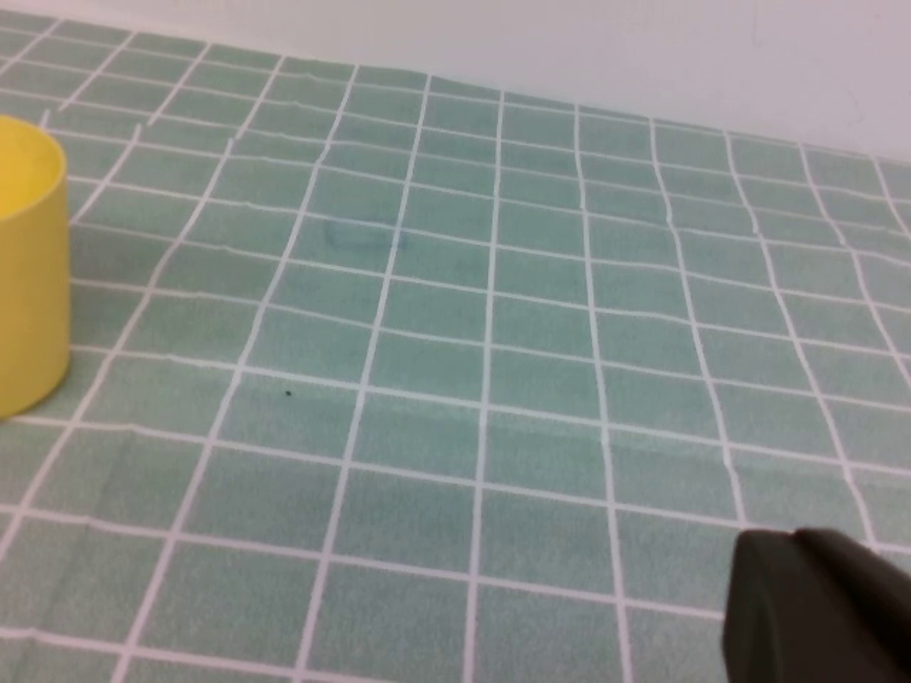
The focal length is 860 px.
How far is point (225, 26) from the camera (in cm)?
56.4
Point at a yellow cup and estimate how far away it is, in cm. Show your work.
Position in the image: (29, 272)
Edges: (35, 127), (35, 404)
Apparent span = 404 - 127 = 277 px
Actual span: about 9.5 cm
Depth = focal length * actual span / apparent span = 860 * 9.5 / 277 = 29.5 cm
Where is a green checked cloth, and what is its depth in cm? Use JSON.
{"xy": [470, 357], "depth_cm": 36.4}
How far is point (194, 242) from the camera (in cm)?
39.7
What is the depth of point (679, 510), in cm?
31.6
